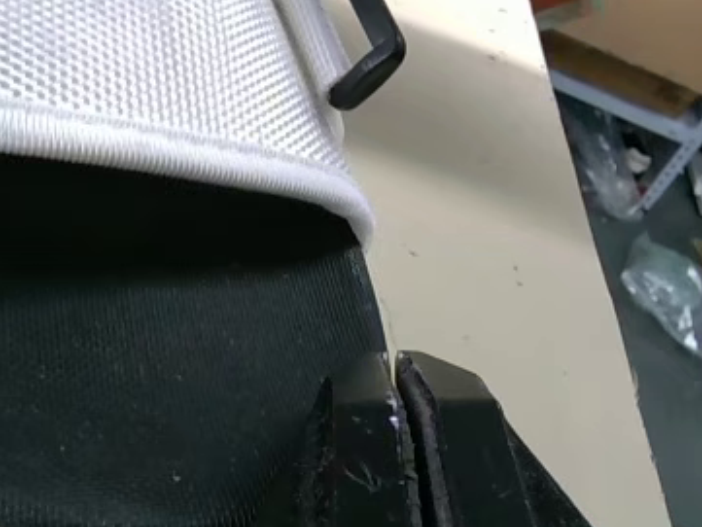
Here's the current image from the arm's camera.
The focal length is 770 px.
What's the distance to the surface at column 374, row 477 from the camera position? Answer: The surface at column 374, row 477 sits about 6.6 cm away.
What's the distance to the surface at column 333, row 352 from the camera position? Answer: The surface at column 333, row 352 sits about 10.7 cm away.
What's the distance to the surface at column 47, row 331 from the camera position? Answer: The surface at column 47, row 331 sits about 10.1 cm away.
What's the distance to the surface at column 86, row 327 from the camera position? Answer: The surface at column 86, row 327 sits about 10.3 cm away.
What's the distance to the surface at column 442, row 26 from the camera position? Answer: The surface at column 442, row 26 sits about 27.1 cm away.
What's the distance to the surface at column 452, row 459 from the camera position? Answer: The surface at column 452, row 459 sits about 6.7 cm away.
